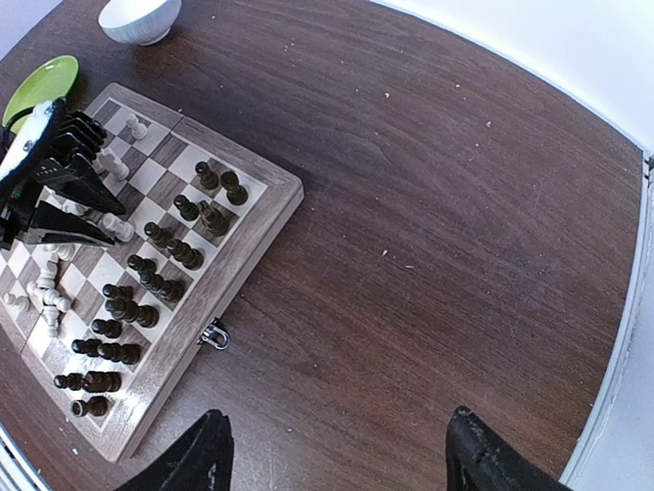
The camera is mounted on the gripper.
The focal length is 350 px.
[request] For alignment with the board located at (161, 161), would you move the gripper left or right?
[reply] Left
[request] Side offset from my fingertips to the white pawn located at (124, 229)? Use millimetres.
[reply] 179 millimetres to the left
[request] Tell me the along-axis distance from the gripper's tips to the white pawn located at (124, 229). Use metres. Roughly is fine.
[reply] ~0.18 metres
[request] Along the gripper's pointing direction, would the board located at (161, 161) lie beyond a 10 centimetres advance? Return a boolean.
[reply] True
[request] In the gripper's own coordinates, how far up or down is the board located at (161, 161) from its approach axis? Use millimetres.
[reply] 41 millimetres up
